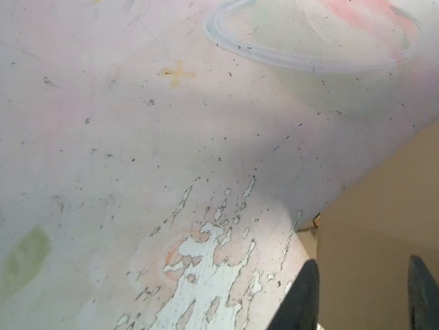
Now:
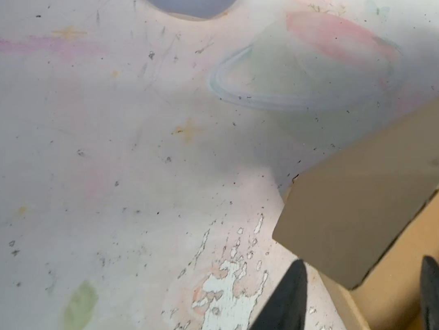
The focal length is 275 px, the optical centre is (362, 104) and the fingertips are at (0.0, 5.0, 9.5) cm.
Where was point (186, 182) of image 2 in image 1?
[169, 130]
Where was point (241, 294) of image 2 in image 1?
[222, 263]
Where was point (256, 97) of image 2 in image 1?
[258, 49]
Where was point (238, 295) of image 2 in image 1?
[220, 263]
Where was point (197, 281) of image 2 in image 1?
[173, 242]
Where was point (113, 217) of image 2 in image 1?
[79, 158]
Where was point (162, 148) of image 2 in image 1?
[145, 89]
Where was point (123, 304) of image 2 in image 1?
[81, 259]
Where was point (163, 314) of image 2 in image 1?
[129, 275]
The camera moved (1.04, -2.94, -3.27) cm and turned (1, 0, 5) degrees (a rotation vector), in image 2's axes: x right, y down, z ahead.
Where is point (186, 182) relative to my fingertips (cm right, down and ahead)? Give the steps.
Match in image 1: (169, 130)
Lens distortion: small, but non-square pixels can throw off triangulation
Depth: about 24.3 cm
Right of the camera: about -15.5 cm
Down from the camera: about 6.4 cm
From the fingertips = (right, down, depth) - fingertips = (-15.5, 6.4, 24.3) - (0.0, 5.0, 9.5) = (-15.5, 1.4, 14.8) cm
Would closing now pinch that exact spot? no
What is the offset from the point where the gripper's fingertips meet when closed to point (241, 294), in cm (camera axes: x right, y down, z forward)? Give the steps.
Match in image 1: (222, 263)
Lens distortion: small, but non-square pixels can throw off triangulation
Depth: about 22.5 cm
Right of the camera: about -9.9 cm
Down from the camera: about 14.5 cm
From the fingertips = (right, down, depth) - fingertips = (-9.9, 14.5, 22.5) - (0.0, 5.0, 9.5) = (-9.9, 9.5, 13.0) cm
Would closing now pinch that exact spot? no
